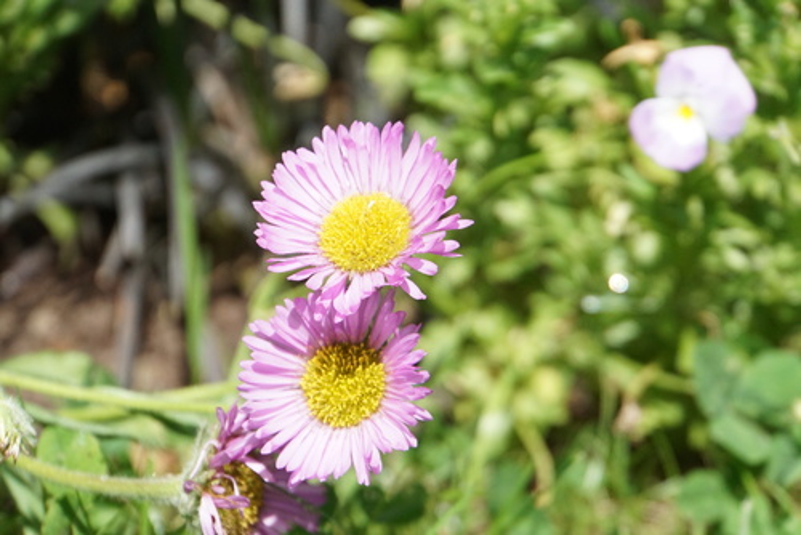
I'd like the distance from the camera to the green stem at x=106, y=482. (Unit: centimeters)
Roughly 24.3 centimeters
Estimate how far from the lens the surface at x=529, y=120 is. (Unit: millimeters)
Roughly 319 millimeters
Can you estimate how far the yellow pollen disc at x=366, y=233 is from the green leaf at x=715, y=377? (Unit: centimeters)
Roughly 10.2 centimeters
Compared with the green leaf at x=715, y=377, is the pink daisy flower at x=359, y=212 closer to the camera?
Yes
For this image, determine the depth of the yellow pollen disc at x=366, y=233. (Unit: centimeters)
Roughly 24.0 centimeters
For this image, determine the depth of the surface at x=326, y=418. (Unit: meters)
Roughly 0.241 meters
